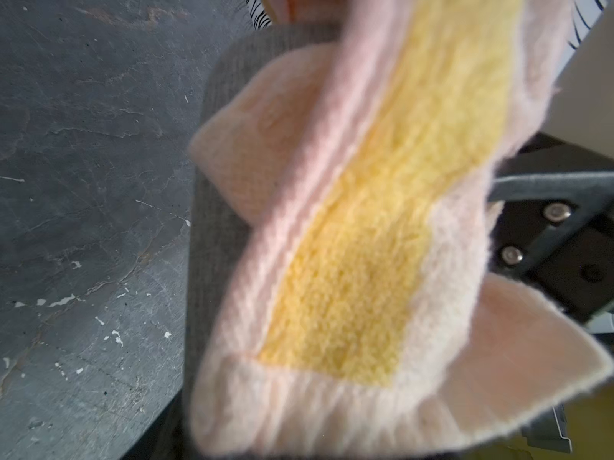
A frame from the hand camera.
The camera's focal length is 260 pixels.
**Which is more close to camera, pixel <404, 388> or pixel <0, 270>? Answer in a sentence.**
From the camera's viewpoint, the closer of pixel <404, 388> and pixel <0, 270> is pixel <404, 388>.

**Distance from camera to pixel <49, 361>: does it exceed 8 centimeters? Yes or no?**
Yes

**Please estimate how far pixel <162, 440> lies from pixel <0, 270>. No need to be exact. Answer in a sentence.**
The distance separating pixel <162, 440> and pixel <0, 270> is roughly 15 centimeters.

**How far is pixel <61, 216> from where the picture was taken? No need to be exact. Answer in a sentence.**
From the viewpoint of this photo, pixel <61, 216> is 16 centimeters away.

